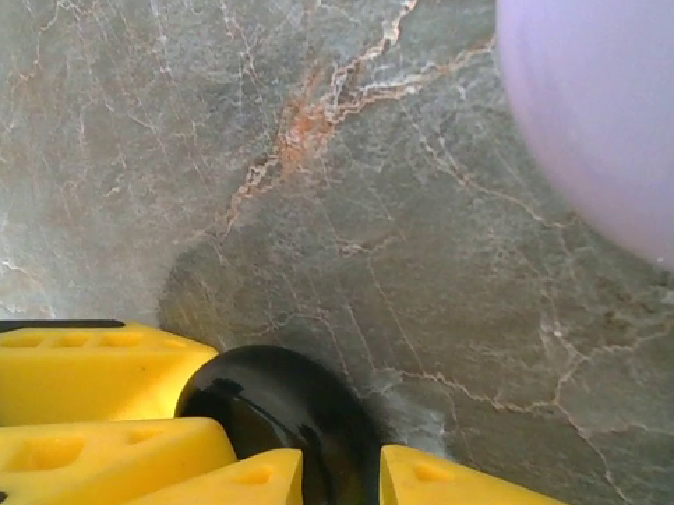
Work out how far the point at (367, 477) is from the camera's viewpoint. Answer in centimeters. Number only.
9.8
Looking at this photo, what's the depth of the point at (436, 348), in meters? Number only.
0.090
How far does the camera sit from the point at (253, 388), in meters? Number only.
0.101
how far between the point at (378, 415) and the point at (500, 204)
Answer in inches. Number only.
2.0
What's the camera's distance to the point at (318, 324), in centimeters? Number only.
10.7
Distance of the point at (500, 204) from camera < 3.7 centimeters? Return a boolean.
False
